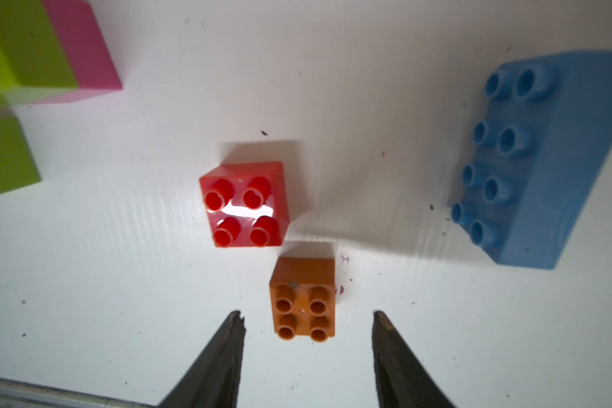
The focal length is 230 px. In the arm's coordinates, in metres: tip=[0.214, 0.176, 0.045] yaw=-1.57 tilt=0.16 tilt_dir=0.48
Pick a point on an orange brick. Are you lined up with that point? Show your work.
Orange brick: at (302, 297)
Going straight down, the gripper lands at: (309, 304)
Error right in the picture ~ -0.003 m
Error up in the picture ~ 0.001 m
Picture right, in the arm's axes = (cos(yaw), sin(yaw)) = (cos(-1.57), sin(-1.57)) = (0.001, -1.000)
Picture up, in the arm's axes = (-sin(yaw), cos(yaw)) = (1.000, 0.001)
Move = error right * picture right + error up * picture up = -0.003 * (0.001, -1.000) + 0.001 * (1.000, 0.001) = (0.001, 0.003) m
Target = tip + move = (0.214, 0.176) + (0.001, 0.003) = (0.215, 0.179) m
Distance to move = sqrt(0.001**2 + 0.003**2) = 0.003 m
Lined up (within 0.02 m)? 0.003 < 0.02, so yes
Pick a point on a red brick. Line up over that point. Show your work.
Red brick: at (246, 203)
Going straight down, the gripper lands at: (309, 304)
Error right in the picture ~ -0.025 m
Error up in the picture ~ 0.046 m
Picture right, in the arm's axes = (cos(yaw), sin(yaw)) = (cos(-1.57), sin(-1.57)) = (0.001, -1.000)
Picture up, in the arm's axes = (-sin(yaw), cos(yaw)) = (1.000, 0.001)
Move = error right * picture right + error up * picture up = -0.025 * (0.001, -1.000) + 0.046 * (1.000, 0.001) = (0.046, 0.025) m
Target = tip + move = (0.214, 0.176) + (0.046, 0.025) = (0.260, 0.201) m
Distance to move = sqrt(0.046**2 + 0.025**2) = 0.052 m
Already lined up (within 0.02 m)? 0.052 >= 0.02, so no
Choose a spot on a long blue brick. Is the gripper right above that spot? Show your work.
Long blue brick: at (543, 159)
Going straight down, the gripper lands at: (309, 304)
Error right in the picture ~ 0.073 m
Error up in the picture ~ 0.066 m
Picture right, in the arm's axes = (cos(yaw), sin(yaw)) = (cos(-1.57), sin(-1.57)) = (0.001, -1.000)
Picture up, in the arm's axes = (-sin(yaw), cos(yaw)) = (1.000, 0.001)
Move = error right * picture right + error up * picture up = 0.073 * (0.001, -1.000) + 0.066 * (1.000, 0.001) = (0.066, -0.073) m
Target = tip + move = (0.214, 0.176) + (0.066, -0.073) = (0.280, 0.103) m
Distance to move = sqrt(0.066**2 + (-0.073)**2) = 0.098 m
Lined up (within 0.02 m)? 0.098 >= 0.02, so no
